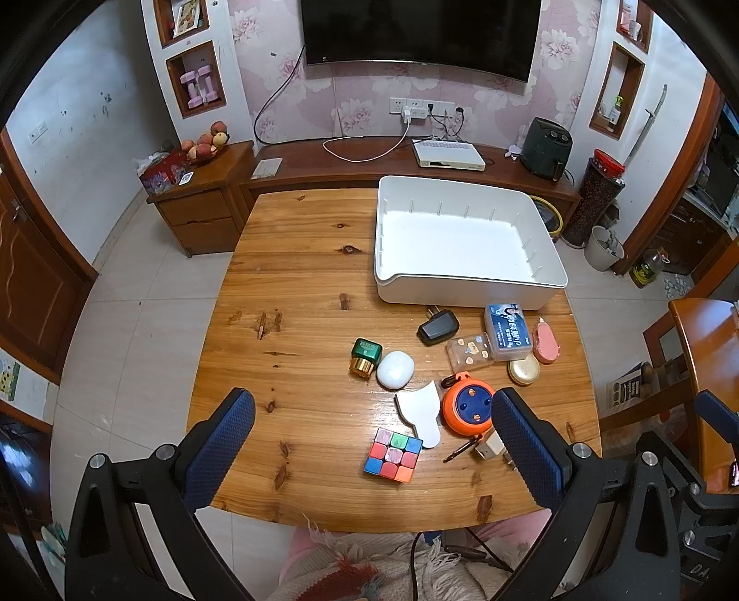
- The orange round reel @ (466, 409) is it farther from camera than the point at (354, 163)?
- nope
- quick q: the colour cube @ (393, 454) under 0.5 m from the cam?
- yep
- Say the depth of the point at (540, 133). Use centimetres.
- 99.1 cm
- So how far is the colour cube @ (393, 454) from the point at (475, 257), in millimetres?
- 372 mm
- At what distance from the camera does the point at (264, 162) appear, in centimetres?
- 121.7 cm
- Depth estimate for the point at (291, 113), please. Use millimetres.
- 1173 mm
